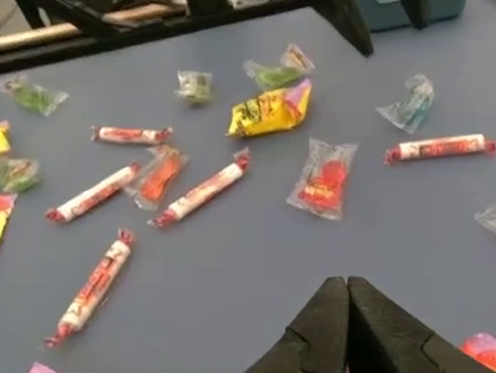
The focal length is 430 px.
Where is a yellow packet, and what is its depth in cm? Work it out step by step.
Pixel: (272, 112)
Opposite edges: (231, 125), (308, 100)
Size in pixels = √((308 - 231)² + (125 - 100)²) = 81 px
Real size ≈ 7.2 cm
Distance = focal length × real size / size in pixels = 430 × 7.2 / 81 = 38.2 cm
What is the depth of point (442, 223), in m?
0.274
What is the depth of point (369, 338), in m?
0.080
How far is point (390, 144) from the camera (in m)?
0.341
